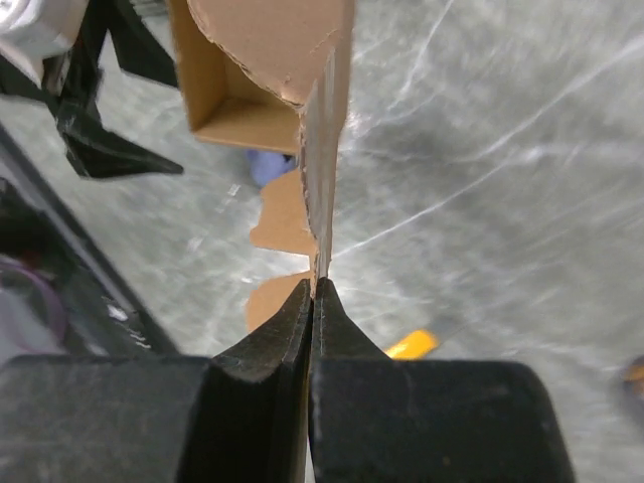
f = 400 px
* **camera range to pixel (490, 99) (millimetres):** 378
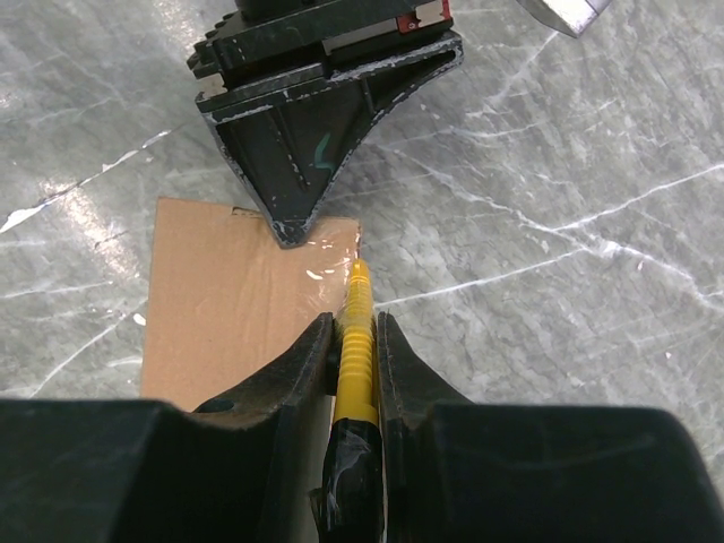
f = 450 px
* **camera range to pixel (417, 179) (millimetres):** 301
